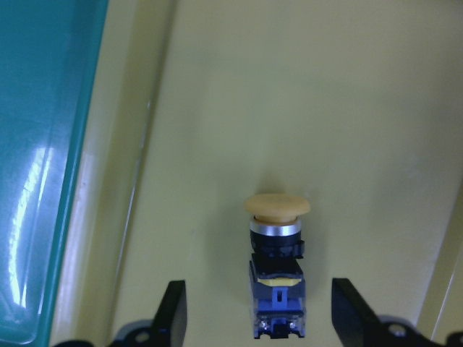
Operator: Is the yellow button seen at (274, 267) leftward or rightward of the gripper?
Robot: Right.
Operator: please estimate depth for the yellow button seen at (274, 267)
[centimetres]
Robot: 18.1 cm.
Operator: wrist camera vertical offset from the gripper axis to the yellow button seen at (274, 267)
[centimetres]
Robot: A correction of 0.6 cm up.
